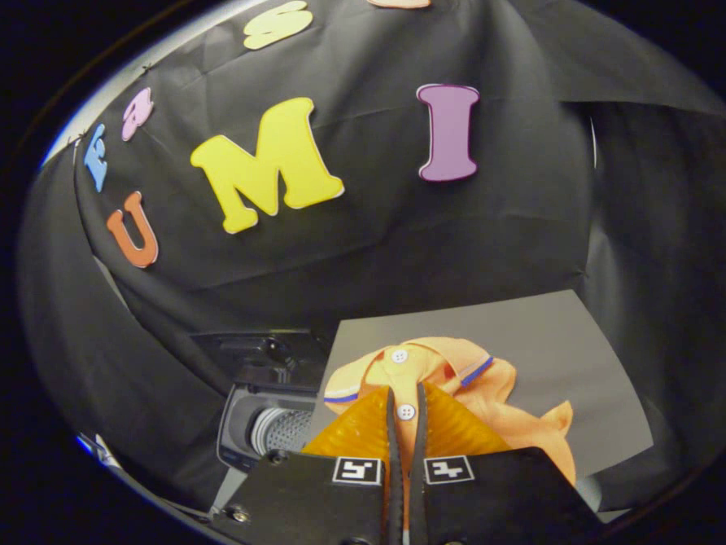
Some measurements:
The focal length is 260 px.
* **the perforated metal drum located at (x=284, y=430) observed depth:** 54 cm.
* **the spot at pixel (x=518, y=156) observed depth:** 48 cm.
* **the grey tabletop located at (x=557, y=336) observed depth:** 24 cm.
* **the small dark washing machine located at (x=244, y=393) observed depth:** 57 cm.
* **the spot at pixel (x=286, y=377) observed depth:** 50 cm.
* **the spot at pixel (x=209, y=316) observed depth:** 90 cm.
